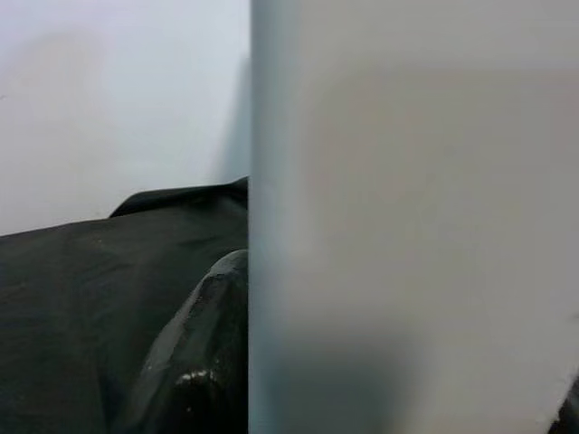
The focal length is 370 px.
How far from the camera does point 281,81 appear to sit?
59mm

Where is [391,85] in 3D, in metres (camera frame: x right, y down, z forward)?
(0.013, -0.018, 0.050)

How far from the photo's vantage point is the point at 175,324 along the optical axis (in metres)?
0.07

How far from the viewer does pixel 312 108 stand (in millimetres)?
53

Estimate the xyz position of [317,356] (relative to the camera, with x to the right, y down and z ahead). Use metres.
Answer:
(0.003, 0.022, 0.057)

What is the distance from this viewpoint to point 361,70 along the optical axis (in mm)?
50

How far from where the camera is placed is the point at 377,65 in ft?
0.16

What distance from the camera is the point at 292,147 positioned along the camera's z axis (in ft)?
0.19

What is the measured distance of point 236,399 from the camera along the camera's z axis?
0.06m

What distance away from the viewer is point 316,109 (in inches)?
2.07

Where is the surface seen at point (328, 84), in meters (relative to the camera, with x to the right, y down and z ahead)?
(0.005, -0.019, 0.051)

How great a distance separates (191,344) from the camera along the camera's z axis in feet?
0.20
